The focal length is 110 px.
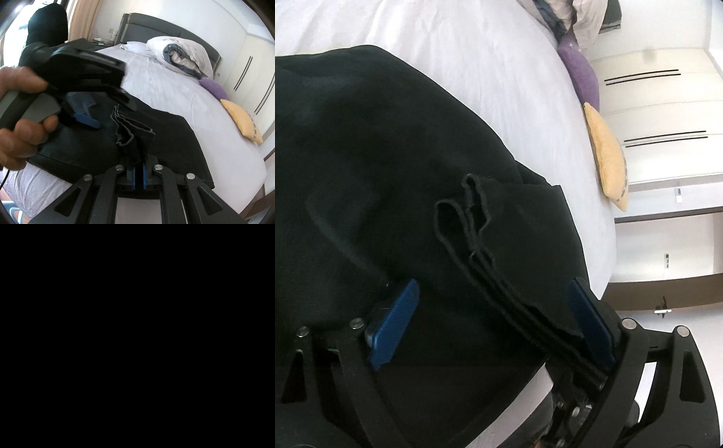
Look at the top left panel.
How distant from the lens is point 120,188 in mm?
65

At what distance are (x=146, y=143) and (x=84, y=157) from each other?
100mm

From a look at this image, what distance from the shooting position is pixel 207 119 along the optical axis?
15.65 inches

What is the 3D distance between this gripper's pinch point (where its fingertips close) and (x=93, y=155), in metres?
0.070

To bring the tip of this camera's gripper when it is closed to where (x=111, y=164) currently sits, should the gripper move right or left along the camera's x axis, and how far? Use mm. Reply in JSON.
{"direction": "left", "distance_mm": 38}

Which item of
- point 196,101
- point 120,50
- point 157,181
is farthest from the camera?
point 120,50

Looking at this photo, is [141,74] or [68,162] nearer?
[68,162]

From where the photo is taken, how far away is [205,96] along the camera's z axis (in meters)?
0.657

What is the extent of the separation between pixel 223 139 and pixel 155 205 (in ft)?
1.275

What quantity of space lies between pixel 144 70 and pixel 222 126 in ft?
1.752

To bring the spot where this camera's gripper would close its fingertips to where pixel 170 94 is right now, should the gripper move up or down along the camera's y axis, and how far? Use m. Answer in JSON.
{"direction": "up", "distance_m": 0.146}

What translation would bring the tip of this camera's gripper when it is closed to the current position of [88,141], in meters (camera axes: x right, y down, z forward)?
(-0.080, -0.001, 0.026)

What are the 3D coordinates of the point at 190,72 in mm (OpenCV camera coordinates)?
(582, -509, 955)

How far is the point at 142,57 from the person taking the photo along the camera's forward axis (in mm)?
919

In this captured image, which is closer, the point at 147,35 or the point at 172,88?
the point at 172,88

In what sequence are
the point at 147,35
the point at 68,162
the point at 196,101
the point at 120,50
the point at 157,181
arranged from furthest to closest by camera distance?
the point at 147,35 > the point at 120,50 > the point at 196,101 > the point at 68,162 > the point at 157,181

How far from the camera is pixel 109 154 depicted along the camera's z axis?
0.151 meters

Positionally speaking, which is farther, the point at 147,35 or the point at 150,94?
the point at 147,35

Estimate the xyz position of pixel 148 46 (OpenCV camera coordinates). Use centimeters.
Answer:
(13.4, -85.4, 101.4)

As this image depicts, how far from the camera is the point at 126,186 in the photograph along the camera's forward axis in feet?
0.211

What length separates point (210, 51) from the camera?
1384mm

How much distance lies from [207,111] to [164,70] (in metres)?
0.471

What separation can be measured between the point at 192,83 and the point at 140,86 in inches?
23.90

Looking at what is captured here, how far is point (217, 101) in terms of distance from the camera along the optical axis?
706 millimetres

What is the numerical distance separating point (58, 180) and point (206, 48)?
243.3cm

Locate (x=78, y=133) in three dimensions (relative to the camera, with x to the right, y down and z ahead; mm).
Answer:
(-100, 24, 159)

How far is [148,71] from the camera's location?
1.954ft
